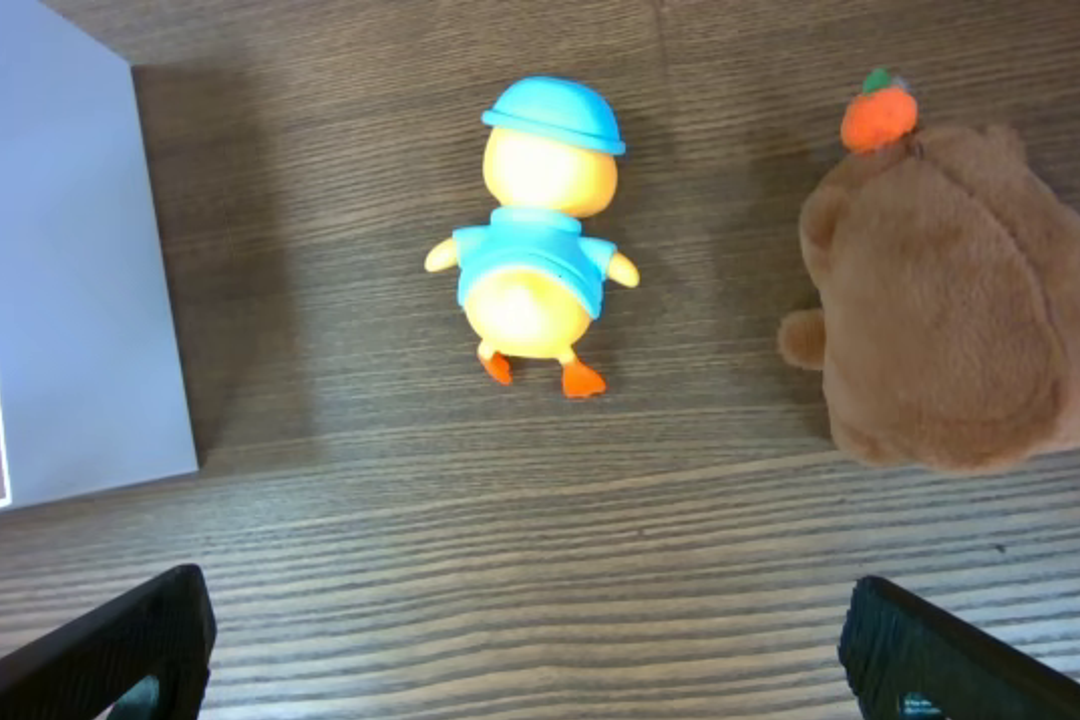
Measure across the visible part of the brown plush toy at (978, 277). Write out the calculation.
Actual span ≈ 11.2 cm
Endpoints: (942, 469), (1007, 127)
Apparent span = sqrt((1007 - 942)^2 + (469 - 127)^2) = 348 px
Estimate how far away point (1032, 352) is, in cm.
17.0
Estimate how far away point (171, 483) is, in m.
0.286
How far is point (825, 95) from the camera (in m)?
0.262
